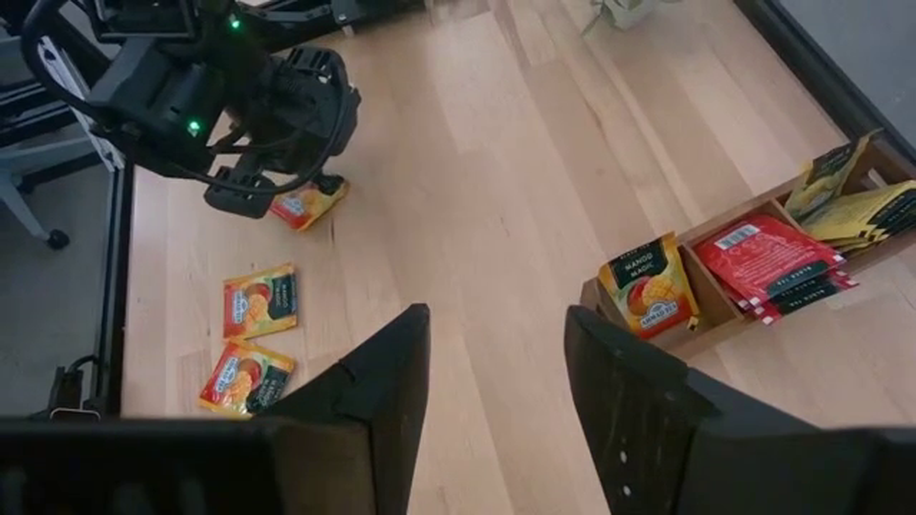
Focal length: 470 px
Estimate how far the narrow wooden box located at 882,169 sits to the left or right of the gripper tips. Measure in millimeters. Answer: I'd say 308 mm to the right.
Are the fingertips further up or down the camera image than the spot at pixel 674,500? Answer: In the camera image, the fingertips appear further up.
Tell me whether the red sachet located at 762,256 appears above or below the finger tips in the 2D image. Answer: The red sachet located at 762,256 appears above the finger tips in the 2D image.
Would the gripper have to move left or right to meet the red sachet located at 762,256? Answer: Should be right.
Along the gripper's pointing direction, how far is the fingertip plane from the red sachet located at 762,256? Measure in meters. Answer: Around 0.214 m to go.
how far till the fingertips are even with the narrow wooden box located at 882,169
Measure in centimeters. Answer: Close to 25.2 cm.
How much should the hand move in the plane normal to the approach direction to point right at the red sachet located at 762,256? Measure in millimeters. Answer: Move the gripper 207 mm to the right and 62 mm down.
